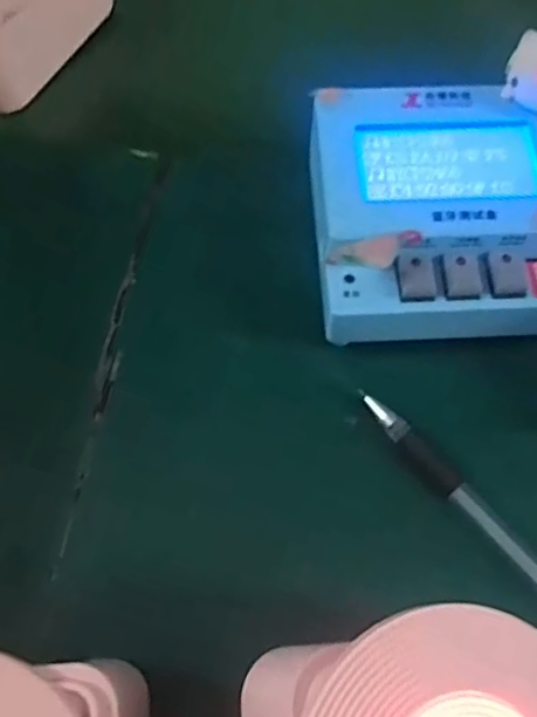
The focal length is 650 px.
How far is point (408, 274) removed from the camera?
249 millimetres

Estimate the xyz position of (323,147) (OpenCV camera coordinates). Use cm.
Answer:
(2.2, -8.4, 26.4)

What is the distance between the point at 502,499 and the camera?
0.807ft

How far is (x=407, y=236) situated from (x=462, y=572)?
12.7cm

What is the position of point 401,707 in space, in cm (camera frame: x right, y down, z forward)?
(3.3, 8.6, 15.7)

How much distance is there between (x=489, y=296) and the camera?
9.74 inches

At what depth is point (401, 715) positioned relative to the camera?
15.6cm

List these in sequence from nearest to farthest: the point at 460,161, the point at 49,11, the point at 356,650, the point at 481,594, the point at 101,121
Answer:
1. the point at 356,650
2. the point at 481,594
3. the point at 460,161
4. the point at 49,11
5. the point at 101,121

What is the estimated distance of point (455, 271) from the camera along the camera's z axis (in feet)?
0.813

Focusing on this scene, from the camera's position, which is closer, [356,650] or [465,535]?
[356,650]

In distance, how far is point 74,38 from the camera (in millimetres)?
360

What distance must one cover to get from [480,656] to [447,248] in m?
0.144

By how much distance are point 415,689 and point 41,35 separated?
339 mm

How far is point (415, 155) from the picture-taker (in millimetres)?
262

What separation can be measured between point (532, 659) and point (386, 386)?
0.118 metres

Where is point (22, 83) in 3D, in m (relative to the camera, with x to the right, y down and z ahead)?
(-0.126, -0.141, 0.349)

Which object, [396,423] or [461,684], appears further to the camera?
[396,423]

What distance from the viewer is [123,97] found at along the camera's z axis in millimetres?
393

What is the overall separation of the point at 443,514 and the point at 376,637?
93 millimetres

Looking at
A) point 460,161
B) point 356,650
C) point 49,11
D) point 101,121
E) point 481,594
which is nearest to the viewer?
point 356,650

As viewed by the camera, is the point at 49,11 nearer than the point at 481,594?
No

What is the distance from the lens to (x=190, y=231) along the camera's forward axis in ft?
1.072

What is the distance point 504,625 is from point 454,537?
6.4 centimetres
